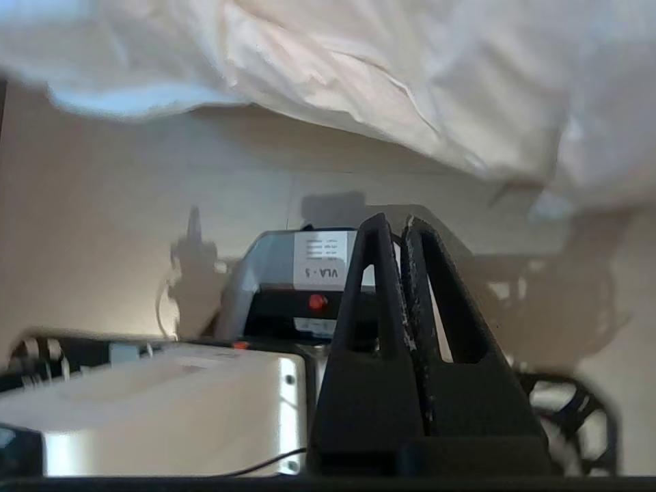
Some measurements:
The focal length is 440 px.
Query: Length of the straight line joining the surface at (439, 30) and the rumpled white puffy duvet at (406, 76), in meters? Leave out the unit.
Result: 0.063
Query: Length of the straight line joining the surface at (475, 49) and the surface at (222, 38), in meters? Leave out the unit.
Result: 0.234
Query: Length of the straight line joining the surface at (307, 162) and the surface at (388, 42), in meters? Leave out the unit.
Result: 0.656
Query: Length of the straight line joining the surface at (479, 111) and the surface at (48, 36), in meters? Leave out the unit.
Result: 0.614
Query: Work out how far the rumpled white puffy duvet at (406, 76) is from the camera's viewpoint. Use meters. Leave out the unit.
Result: 0.437
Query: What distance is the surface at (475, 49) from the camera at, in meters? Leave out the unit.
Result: 0.367
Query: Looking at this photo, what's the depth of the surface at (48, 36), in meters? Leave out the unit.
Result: 0.659
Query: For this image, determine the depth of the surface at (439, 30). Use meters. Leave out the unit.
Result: 0.380
